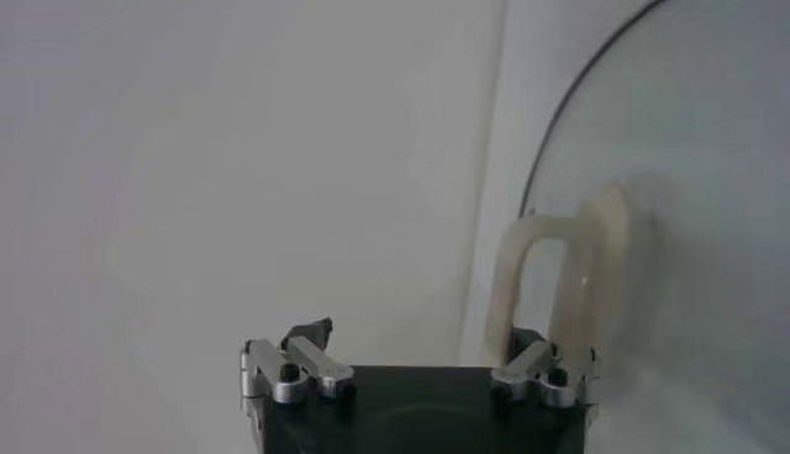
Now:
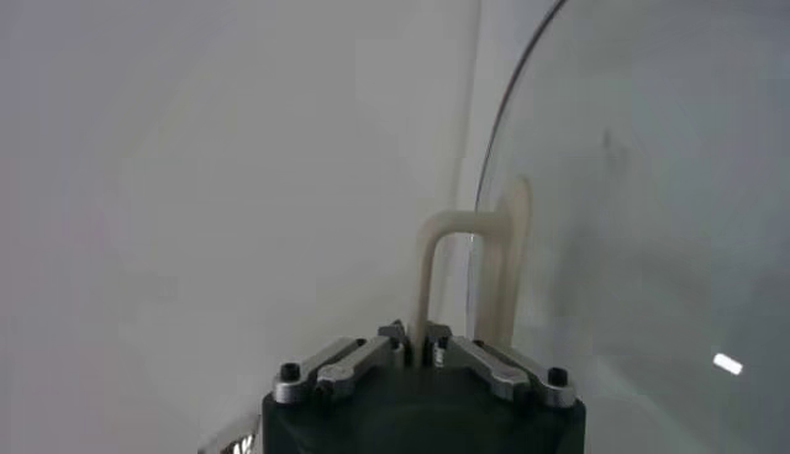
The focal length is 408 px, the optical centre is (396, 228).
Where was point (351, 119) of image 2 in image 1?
[360, 159]
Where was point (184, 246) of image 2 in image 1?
[187, 288]
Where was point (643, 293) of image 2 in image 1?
[697, 404]
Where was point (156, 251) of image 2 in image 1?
[158, 292]
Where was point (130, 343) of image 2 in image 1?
[130, 386]
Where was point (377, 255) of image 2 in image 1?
[386, 298]
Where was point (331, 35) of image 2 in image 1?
[341, 75]
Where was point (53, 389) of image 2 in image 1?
[49, 433]
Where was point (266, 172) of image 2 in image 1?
[272, 213]
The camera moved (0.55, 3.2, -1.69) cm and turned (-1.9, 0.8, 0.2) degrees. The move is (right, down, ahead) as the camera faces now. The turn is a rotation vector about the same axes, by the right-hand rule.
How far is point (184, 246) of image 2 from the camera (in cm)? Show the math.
Same point in image 1: (187, 288)
Lens distortion: small
With the camera's turn undone = (187, 288) rotated by (1.9, -0.8, -0.2) degrees = (181, 275)
Disparity in y = 275 - 246 = 29 px
Pixels from centre = 275 - 228 = 47 px
Depth = (focal length * move down - pixels from centre * move ahead) / disparity = (408 * 3.2 - 47 * (-1.69)) / 29 = (1305.6 - (-79.43)) / 29 = 1385.03 / 29 = 47.8 cm
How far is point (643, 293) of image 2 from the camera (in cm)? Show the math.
Same point in image 1: (697, 404)
Lens distortion: small
With the camera's turn undone = (697, 404) rotated by (1.9, -0.8, -0.2) degrees = (685, 385)
Disparity in y = 385 - 293 = 92 px
Pixels from centre = 385 - 228 = 157 px
Depth = (focal length * move down - pixels from centre * move ahead) / disparity = (408 * 3.2 - 157 * (-1.69)) / 92 = (1305.6 - (-265.33)) / 92 = 1570.93 / 92 = 17.1 cm
